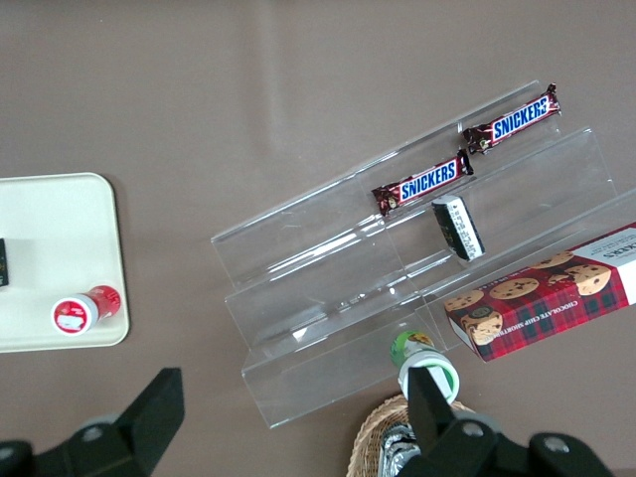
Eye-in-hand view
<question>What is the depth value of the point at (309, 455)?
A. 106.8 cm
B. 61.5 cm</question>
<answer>B. 61.5 cm</answer>
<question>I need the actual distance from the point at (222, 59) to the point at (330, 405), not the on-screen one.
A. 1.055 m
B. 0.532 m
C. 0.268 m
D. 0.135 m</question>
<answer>B. 0.532 m</answer>
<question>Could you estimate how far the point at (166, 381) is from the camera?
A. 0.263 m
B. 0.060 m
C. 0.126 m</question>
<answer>C. 0.126 m</answer>
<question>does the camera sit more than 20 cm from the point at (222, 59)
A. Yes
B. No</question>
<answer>A. Yes</answer>
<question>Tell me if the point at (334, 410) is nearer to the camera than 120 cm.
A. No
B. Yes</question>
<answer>B. Yes</answer>
